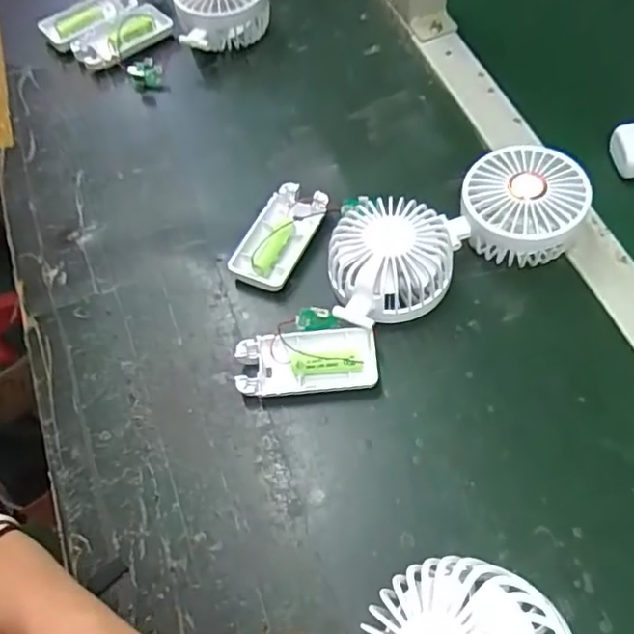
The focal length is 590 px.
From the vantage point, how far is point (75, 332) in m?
0.446

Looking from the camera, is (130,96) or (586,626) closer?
(586,626)

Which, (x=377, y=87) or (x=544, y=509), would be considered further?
(x=377, y=87)

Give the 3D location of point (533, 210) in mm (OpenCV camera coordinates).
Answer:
(155, -72, 429)

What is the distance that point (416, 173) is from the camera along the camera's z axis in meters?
0.505

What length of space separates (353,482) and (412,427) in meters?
0.054

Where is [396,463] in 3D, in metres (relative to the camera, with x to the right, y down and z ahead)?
(0.052, 0.098, 0.371)

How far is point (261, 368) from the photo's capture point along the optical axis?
1.344ft

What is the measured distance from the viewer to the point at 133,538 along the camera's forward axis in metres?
0.354

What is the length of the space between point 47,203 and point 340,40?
0.319 meters

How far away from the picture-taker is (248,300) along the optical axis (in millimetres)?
457

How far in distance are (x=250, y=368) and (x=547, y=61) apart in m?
0.737

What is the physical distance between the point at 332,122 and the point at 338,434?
297mm

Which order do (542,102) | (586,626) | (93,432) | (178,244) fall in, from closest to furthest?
1. (586,626)
2. (93,432)
3. (178,244)
4. (542,102)

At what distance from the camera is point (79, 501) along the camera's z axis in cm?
37.1

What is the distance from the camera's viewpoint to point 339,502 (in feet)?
1.173

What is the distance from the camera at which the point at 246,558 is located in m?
0.340

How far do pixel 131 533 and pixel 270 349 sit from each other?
0.151 metres

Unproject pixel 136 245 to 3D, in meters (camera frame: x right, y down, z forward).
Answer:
(-0.142, -0.051, 0.489)

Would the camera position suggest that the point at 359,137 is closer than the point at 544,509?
No

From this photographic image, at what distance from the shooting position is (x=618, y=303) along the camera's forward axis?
1.380 ft

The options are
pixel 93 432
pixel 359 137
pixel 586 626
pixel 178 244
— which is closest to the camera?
pixel 586 626

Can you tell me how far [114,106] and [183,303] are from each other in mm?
251
